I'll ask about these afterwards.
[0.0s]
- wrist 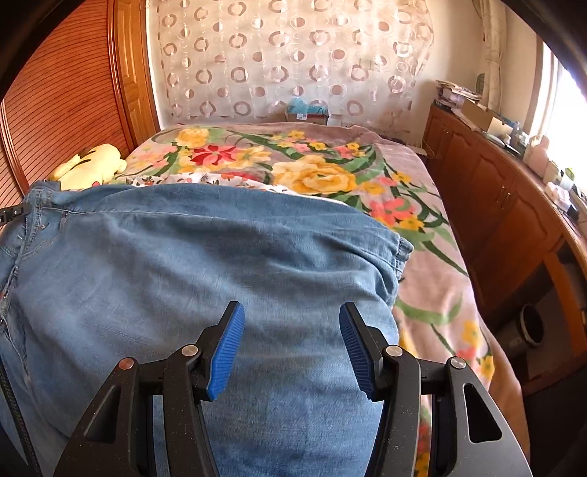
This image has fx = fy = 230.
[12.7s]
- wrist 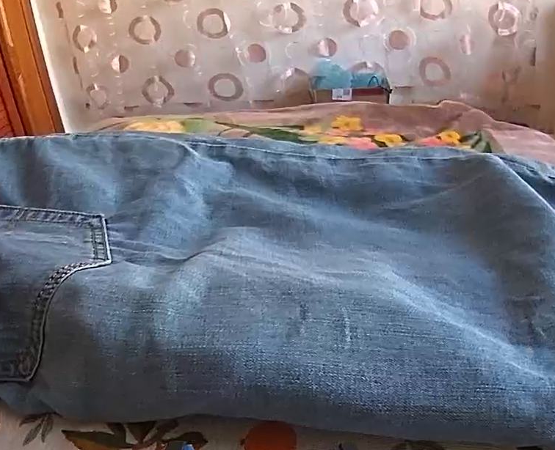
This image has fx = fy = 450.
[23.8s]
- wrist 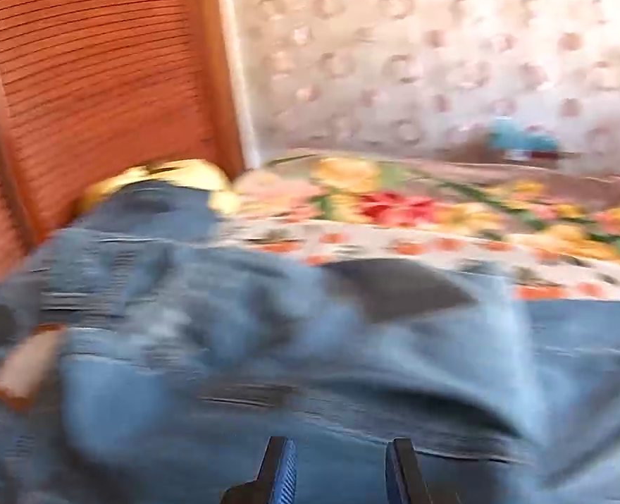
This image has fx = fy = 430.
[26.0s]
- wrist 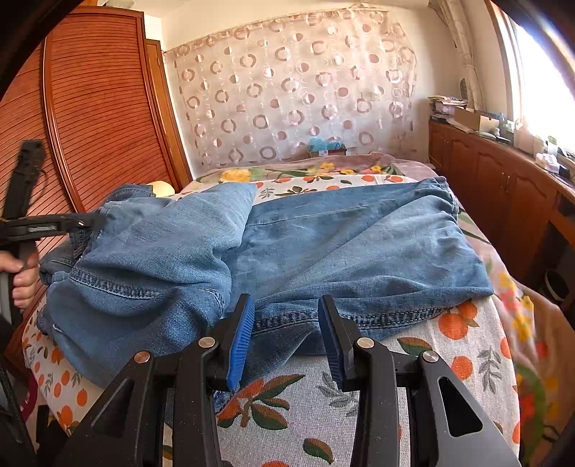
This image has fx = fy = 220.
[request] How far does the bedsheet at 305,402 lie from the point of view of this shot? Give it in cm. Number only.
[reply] 10.3
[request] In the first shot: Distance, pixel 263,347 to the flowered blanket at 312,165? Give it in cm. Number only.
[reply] 74.5
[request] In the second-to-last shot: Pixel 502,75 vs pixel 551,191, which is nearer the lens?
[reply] pixel 551,191
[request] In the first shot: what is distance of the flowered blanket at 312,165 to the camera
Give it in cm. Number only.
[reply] 77.6
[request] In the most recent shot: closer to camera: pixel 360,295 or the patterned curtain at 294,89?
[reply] pixel 360,295
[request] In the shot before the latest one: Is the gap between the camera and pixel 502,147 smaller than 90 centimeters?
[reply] No.
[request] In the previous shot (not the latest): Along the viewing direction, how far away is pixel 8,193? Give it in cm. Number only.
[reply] 74.4
